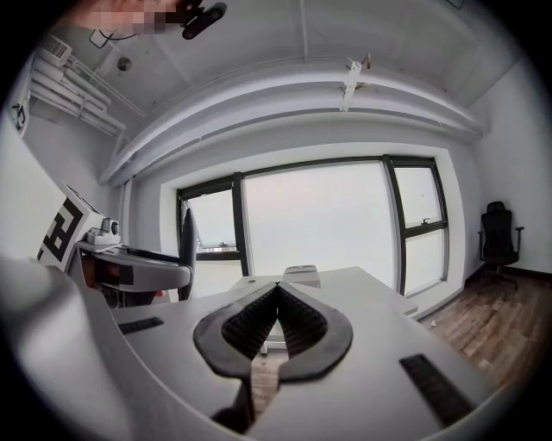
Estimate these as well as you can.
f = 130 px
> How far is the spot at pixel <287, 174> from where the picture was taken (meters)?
1.340
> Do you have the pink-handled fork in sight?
no
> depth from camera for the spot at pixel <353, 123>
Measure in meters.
0.938
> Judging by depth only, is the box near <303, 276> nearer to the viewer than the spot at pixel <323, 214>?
yes
